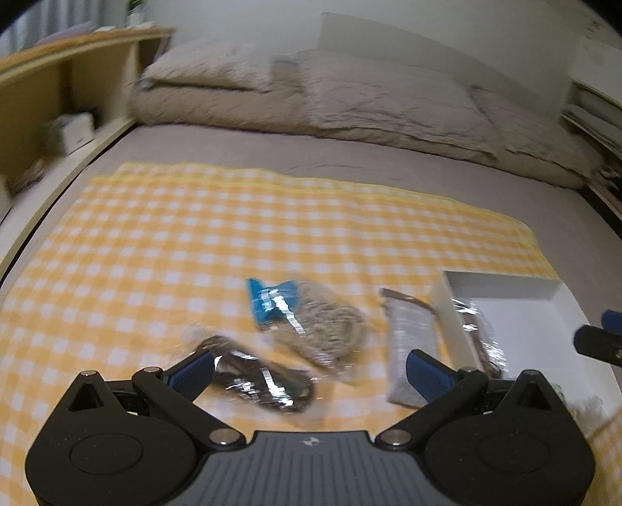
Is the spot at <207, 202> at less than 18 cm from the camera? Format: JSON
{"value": false}
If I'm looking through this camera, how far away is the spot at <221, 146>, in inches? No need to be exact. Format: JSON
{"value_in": 24}
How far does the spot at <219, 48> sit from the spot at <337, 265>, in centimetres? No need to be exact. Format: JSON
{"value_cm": 75}
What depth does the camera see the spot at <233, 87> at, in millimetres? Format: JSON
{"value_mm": 664}
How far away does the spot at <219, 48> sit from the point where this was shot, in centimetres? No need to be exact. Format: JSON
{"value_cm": 60}
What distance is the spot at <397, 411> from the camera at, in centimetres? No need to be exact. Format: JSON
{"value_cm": 27}
